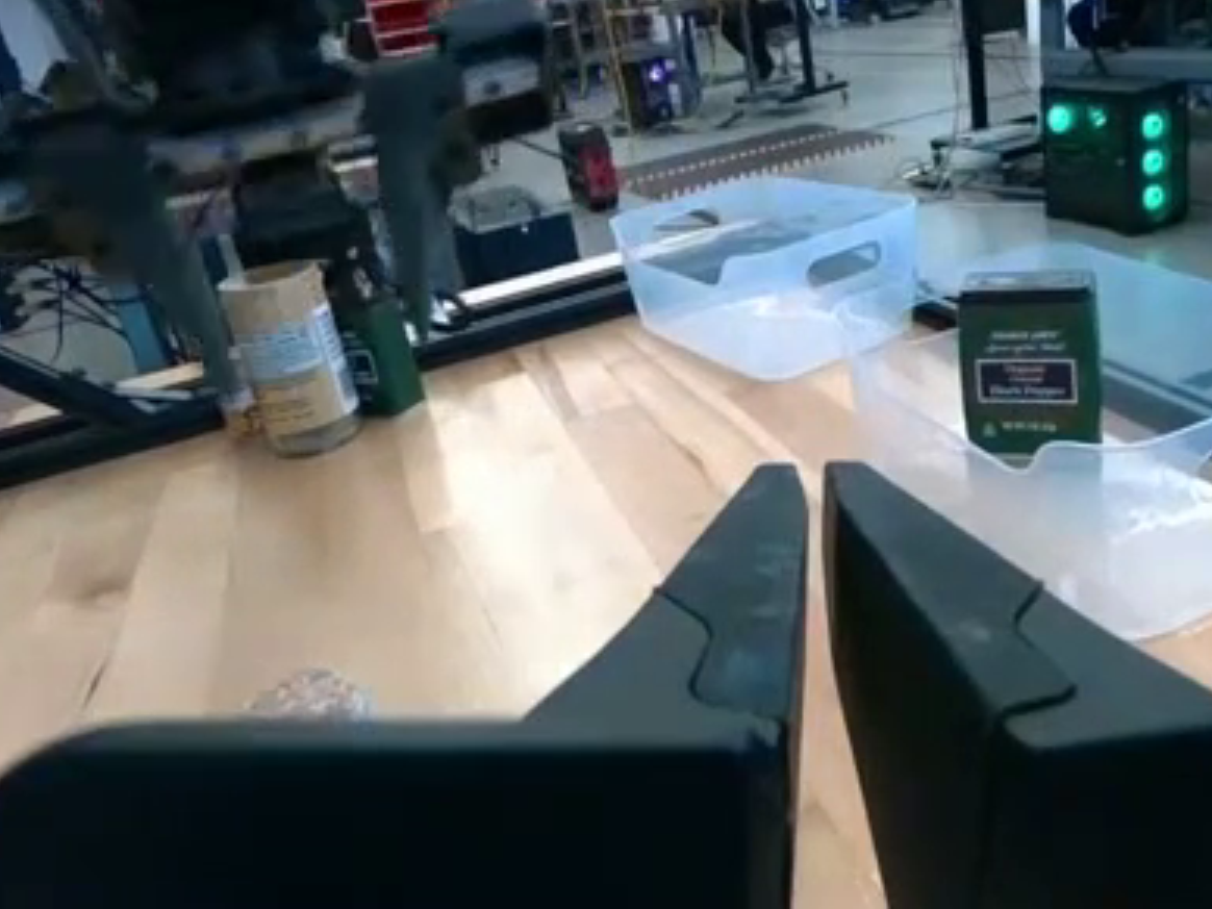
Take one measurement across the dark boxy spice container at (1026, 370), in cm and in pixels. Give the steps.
Actual size ≈ 6.1 cm
Edges: (961, 370), (1102, 362)
Apparent size = √((1102 − 961)² + (370 − 362)²) = 141 px
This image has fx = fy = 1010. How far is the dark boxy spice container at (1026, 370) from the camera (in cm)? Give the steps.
Depth = focal length × actual size / apparent size = 1010 × 6.1 / 141 = 43.7 cm
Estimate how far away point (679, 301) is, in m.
0.673
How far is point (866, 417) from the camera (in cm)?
49.0
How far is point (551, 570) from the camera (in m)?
0.453
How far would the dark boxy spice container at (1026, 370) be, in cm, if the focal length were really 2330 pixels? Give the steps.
Depth = focal length × actual size / apparent size = 2330 × 6.1 / 141 = 100.8 cm
